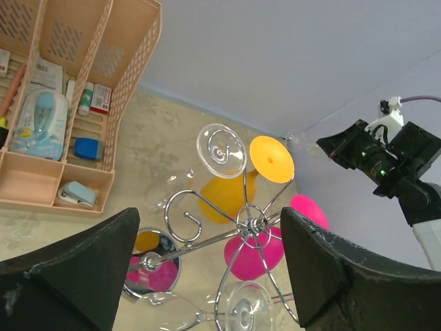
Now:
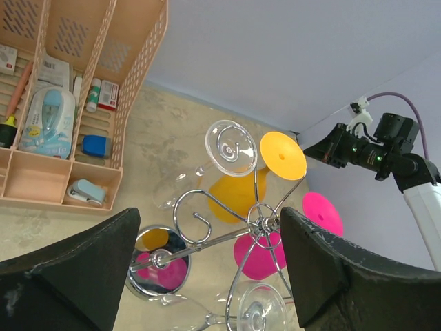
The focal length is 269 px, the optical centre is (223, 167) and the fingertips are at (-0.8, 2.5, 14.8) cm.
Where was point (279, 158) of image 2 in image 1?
[268, 161]
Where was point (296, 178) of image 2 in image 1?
[284, 181]
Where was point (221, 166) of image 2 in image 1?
[212, 168]
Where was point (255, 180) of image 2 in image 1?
[245, 182]
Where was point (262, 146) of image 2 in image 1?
[252, 150]
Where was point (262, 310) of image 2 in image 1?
[250, 307]
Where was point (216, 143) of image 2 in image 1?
[206, 145]
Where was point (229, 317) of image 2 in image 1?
[218, 314]
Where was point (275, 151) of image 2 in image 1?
[264, 154]
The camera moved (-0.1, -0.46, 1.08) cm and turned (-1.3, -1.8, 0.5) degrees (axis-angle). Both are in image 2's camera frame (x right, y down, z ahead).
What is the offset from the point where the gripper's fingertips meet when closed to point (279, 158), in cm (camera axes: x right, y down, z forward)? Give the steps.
Match in image 1: (268, 161)
Lens distortion: small
Corrected for the turn = (268, 161) rotated by (1.3, 1.8, -0.5) degrees = (277, 154)
Disparity in y = 154 - 158 = -4 px, too small to triangulate
Depth by eye ~ 36.0 cm
Right of the camera = (x - centre x) * depth / focal length = (279 - 223) * 36.0 / 269 = 7.5 cm
Down from the camera = (y - centre y) * depth / focal length = (158 - 167) * 36.0 / 269 = -1.2 cm
From the fingertips = (right, down, depth) - fingertips = (7.5, -1.2, 36.0) - (-0.8, 2.5, 14.8) = (8.3, -3.7, 21.2) cm
Would the fingertips close on that exact spot? no
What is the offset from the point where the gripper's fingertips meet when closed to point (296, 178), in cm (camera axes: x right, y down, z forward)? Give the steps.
Match in image 1: (284, 181)
Lens distortion: small
Corrected for the turn = (284, 181) rotated by (1.3, 1.8, -0.5) degrees = (293, 174)
Disparity in y = 174 - 178 = -4 px, too small to triangulate
Depth by eye ~ 34.9 cm
Right of the camera = (x - centre x) * depth / focal length = (296 - 223) * 34.9 / 269 = 9.5 cm
Down from the camera = (y - centre y) * depth / focal length = (178 - 167) * 34.9 / 269 = 1.4 cm
From the fingertips = (right, down, depth) - fingertips = (9.5, 1.4, 34.9) - (-0.8, 2.5, 14.8) = (10.3, -1.1, 20.1) cm
Would the fingertips close on that exact spot? no
